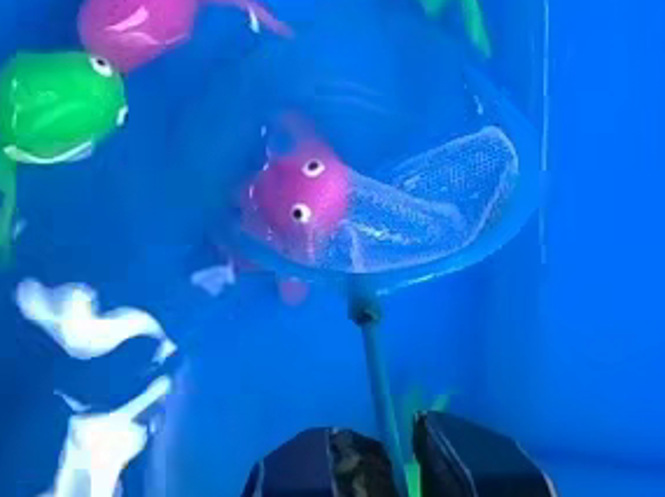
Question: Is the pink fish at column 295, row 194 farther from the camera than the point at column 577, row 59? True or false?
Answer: False.

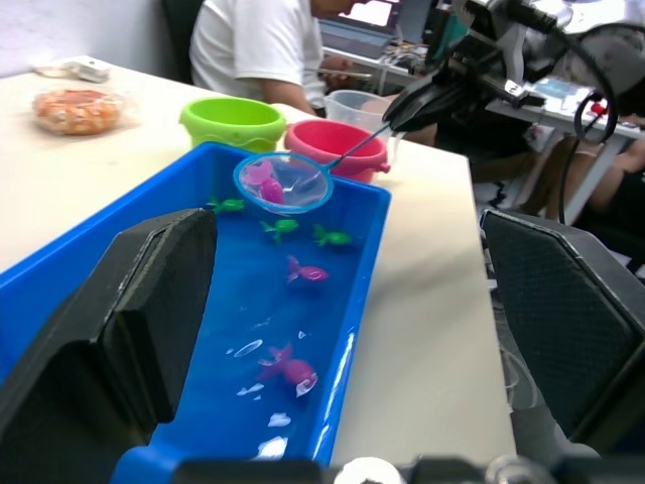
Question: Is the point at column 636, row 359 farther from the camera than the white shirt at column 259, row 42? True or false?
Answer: False.

